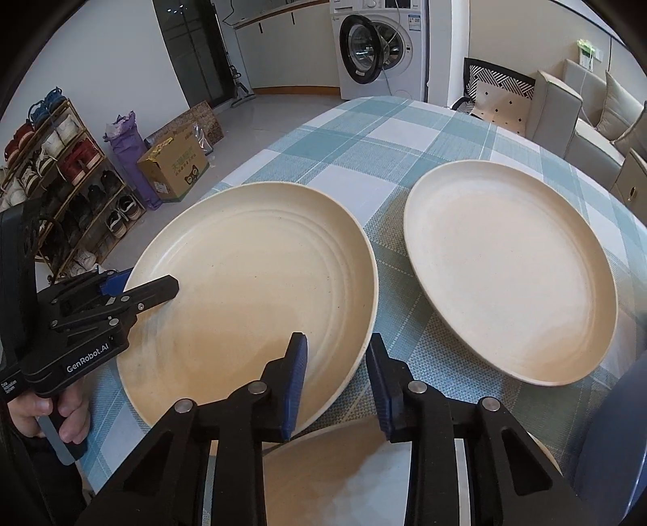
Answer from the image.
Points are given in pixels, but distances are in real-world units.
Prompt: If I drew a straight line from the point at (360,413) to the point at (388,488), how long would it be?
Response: 1.8 inches

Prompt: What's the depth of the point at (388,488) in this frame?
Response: 3.5 inches

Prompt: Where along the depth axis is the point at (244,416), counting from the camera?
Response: 2.5 inches

